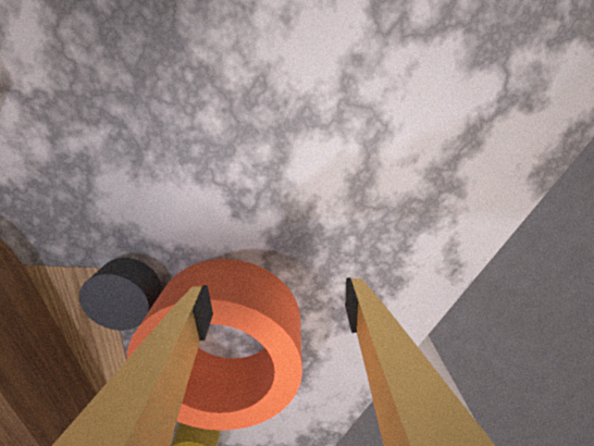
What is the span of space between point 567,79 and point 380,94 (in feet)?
0.354

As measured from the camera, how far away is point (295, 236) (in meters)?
0.216

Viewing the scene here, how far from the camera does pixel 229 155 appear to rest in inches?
7.66

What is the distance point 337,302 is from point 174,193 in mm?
141

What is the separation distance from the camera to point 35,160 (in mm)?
195

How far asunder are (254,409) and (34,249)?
0.620 feet

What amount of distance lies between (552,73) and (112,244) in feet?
0.969

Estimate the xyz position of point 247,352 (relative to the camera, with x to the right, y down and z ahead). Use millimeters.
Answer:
(-41, 107, 256)

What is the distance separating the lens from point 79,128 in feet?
0.616

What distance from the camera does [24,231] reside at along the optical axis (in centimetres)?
21.3

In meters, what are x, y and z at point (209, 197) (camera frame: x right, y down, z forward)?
(-0.058, -0.017, 0.205)

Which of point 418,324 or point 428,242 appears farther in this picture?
point 418,324

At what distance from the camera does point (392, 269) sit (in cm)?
22.7

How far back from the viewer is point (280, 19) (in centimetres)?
16.7

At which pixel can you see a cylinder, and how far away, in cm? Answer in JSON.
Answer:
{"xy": [120, 294], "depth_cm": 20.6}

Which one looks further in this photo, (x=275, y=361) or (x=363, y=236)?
(x=363, y=236)

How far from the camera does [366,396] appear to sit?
276mm

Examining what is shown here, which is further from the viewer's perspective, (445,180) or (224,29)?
(445,180)
